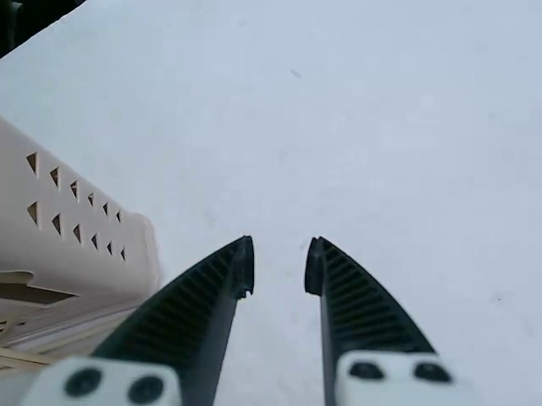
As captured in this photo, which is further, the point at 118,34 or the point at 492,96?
the point at 118,34

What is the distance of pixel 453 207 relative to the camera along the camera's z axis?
276 mm

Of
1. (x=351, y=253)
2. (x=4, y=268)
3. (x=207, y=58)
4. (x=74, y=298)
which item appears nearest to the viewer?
(x=4, y=268)

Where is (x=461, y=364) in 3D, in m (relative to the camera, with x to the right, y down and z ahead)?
(0.114, 0.101, 0.241)

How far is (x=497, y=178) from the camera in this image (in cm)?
28.0

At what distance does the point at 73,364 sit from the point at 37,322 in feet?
0.694

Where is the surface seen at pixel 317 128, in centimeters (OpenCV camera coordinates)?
(3.0, -6.2, 31.6)

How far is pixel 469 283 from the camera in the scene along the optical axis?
257 millimetres

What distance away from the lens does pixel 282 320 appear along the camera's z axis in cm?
26.6

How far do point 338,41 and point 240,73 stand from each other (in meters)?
0.092

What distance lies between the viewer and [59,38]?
1.301 feet

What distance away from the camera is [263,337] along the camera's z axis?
0.863ft

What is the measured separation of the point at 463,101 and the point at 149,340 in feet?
0.990

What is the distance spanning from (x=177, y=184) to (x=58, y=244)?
0.140m

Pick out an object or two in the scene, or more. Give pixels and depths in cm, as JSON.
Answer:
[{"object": "basket wall", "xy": [68, 228], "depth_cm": 19.2}]

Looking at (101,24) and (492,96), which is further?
(101,24)

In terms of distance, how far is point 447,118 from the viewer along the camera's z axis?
30.2 cm

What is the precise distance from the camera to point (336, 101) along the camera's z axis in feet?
1.059
